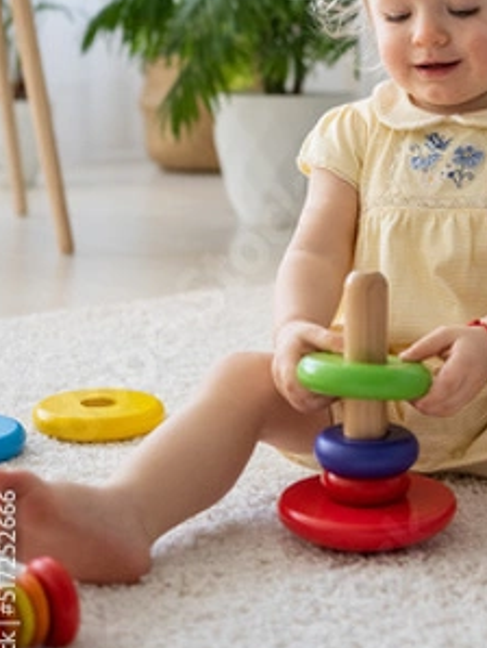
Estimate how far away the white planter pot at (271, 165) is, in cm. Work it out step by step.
Opposite edges: (281, 95), (281, 230)
Physical size: about 25.5 cm
Size in pixels = 230 - 95 = 135 px
Focal length: about 1340 px
Depth = focal length * physical size / size in pixels = 1340 * 25.5 / 135 = 253.1 cm
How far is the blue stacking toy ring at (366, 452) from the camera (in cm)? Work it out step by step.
Opposite edges: (314, 452), (417, 453)
Physical size: about 6.4 cm
Size in pixels = sqrt((417 - 314)^2 + (453 - 452)^2) = 103 px
Depth = focal length * physical size / size in pixels = 1340 * 6.4 / 103 = 83.3 cm
